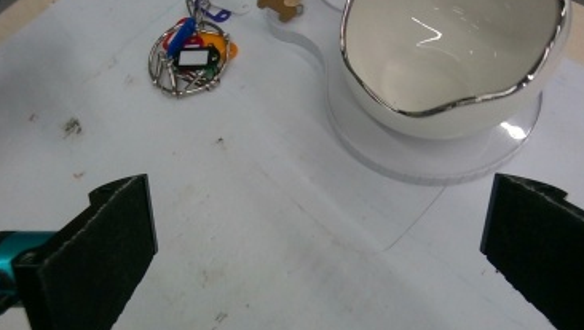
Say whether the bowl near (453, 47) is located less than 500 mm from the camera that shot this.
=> yes
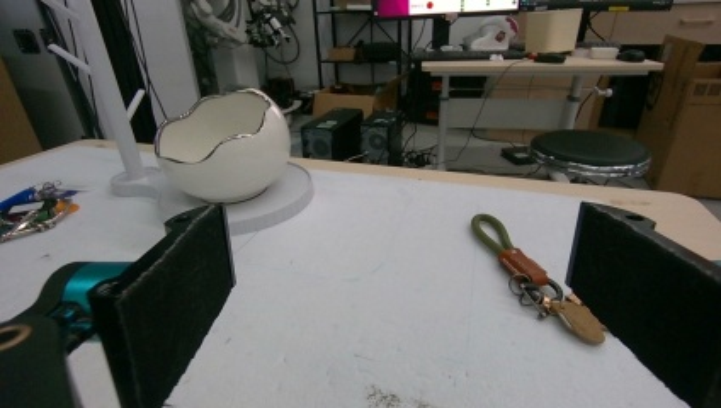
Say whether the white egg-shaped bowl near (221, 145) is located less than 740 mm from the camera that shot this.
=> yes
